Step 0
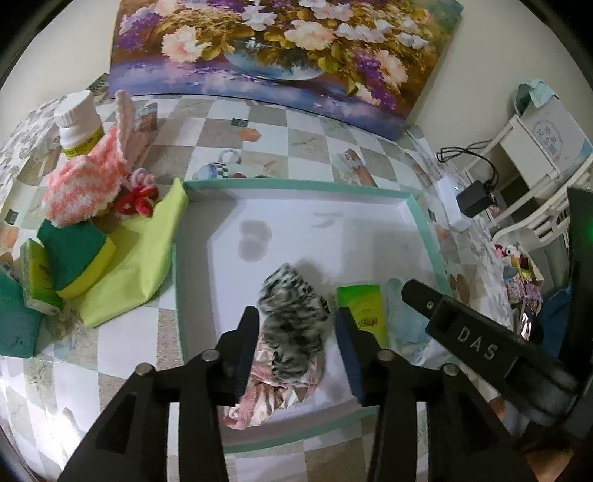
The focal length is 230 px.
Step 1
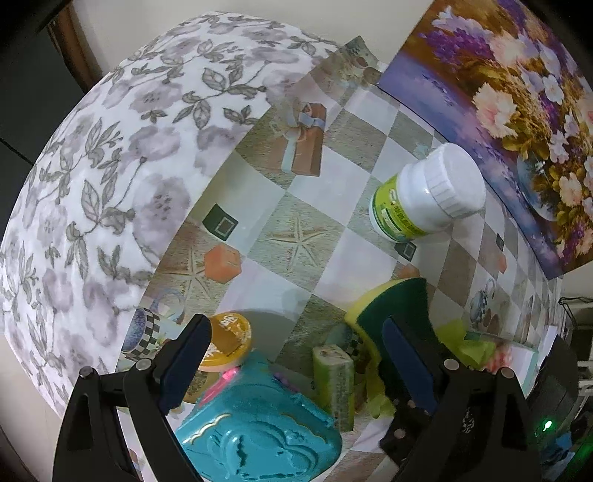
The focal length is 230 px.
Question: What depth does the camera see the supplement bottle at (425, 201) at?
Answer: 13.1 centimetres

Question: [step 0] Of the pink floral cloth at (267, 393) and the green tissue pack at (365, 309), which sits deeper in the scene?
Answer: the green tissue pack

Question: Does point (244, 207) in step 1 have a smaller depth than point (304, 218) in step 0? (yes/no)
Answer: yes

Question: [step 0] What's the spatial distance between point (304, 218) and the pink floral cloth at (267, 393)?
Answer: 17.5 centimetres

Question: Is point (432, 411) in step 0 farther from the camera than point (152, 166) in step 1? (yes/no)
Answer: no

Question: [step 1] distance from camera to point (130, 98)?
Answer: 17.8 centimetres

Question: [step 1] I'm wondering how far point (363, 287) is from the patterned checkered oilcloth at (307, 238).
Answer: 6.6 centimetres

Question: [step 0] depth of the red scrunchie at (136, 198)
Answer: 17.8 centimetres

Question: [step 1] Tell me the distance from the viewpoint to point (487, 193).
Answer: 25.2 centimetres

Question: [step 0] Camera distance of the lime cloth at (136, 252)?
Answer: 17.4 centimetres

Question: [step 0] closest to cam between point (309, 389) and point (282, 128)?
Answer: point (309, 389)

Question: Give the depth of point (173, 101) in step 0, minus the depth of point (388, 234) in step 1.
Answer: 8.7 centimetres

